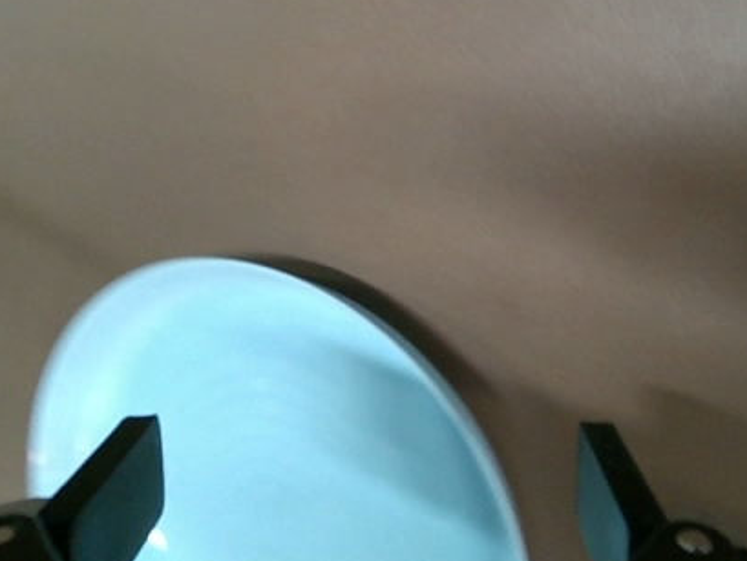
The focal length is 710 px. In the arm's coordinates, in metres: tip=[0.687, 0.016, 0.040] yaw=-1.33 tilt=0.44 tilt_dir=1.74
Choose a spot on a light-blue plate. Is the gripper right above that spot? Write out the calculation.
Light-blue plate: pixel (338, 490)
Going straight down, the gripper lands at: (438, 386)
Error right in the picture ≈ -0.035 m
Error up in the picture ≈ -0.040 m
Picture right, in the arm's axes = (cos(yaw), sin(yaw)) = (cos(-1.33), sin(-1.33)) = (0.238, -0.971)
Picture up, in the arm's axes = (-sin(yaw), cos(yaw)) = (0.971, 0.238)
Move = error right × picture right + error up × picture up = -0.035 × (0.238, -0.971) + (-0.040) × (0.971, 0.238) = (-0.047, 0.024) m
Target = tip + move = (0.687, 0.016) + (-0.047, 0.024) = (0.640, 0.040) m
Length of the move = √((-0.047)² + 0.024²) = 0.053 m
Lined up (within 0.02 m)? 0.053 ≥ 0.02, so no
